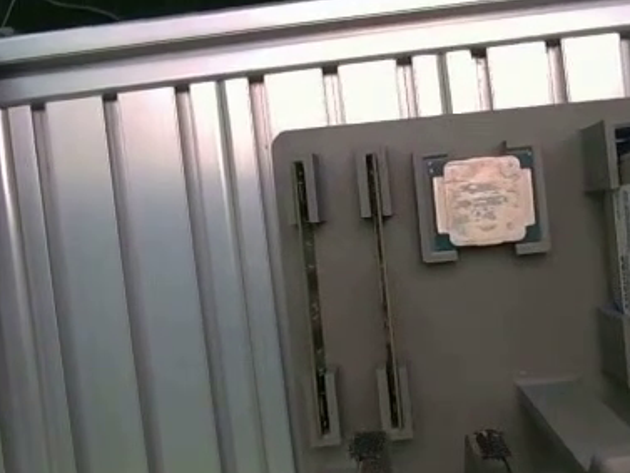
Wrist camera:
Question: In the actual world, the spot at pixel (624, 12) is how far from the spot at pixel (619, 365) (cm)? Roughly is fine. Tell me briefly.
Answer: ~19 centimetres

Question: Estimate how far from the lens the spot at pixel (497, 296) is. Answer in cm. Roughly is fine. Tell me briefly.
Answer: Around 34 centimetres.

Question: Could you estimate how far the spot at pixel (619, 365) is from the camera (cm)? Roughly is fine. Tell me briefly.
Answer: Its depth is about 31 centimetres.

